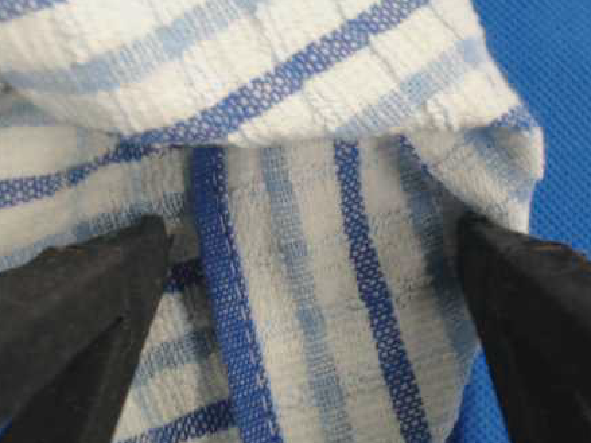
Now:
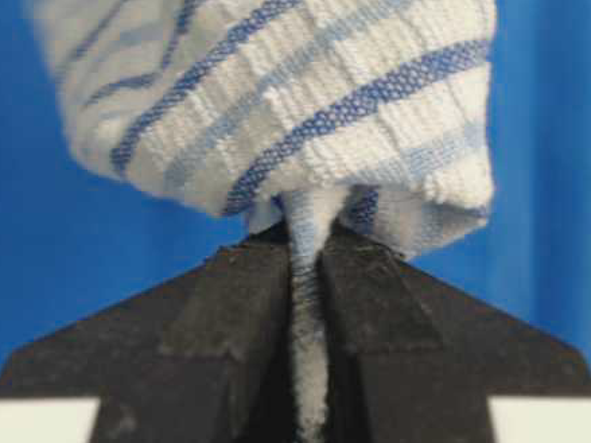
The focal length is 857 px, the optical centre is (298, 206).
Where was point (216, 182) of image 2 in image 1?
moved
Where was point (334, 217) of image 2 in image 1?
moved
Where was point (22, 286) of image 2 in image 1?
out of view
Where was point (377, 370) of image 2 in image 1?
on the gripper
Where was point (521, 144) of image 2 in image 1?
out of view
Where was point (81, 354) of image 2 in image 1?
on the gripper
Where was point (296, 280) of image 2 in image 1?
moved
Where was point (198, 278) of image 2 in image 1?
on the gripper
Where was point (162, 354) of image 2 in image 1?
on the gripper
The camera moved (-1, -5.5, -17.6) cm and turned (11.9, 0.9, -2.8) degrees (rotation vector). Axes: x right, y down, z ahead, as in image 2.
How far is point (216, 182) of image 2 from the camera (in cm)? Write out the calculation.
In image 1: it moved, so can't triangulate
Depth ~ 12.4 cm
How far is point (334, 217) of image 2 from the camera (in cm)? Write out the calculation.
In image 1: it moved, so can't triangulate
Depth ~ 12.9 cm
